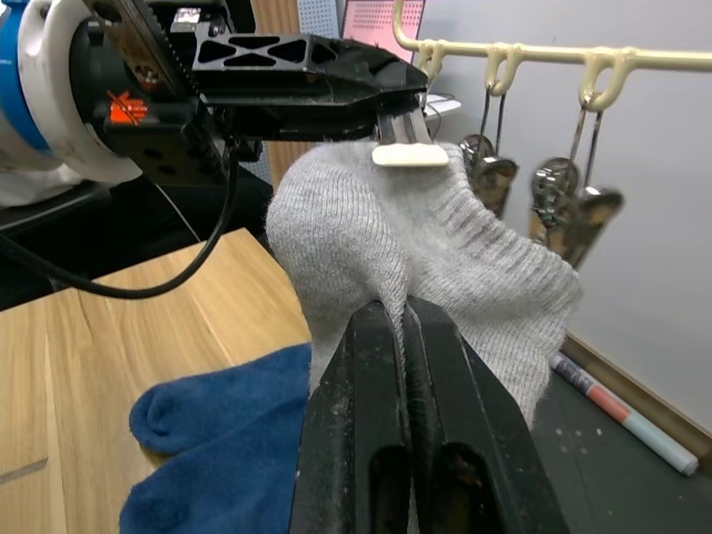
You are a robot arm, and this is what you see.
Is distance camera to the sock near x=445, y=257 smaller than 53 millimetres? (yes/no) No
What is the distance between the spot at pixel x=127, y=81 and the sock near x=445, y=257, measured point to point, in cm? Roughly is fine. Estimated: 11 centimetres.
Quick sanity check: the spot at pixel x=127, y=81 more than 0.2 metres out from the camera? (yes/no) No
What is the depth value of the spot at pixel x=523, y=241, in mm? Around 110 millimetres.
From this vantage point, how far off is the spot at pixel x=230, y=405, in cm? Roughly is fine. Estimated at 34 centimetres.
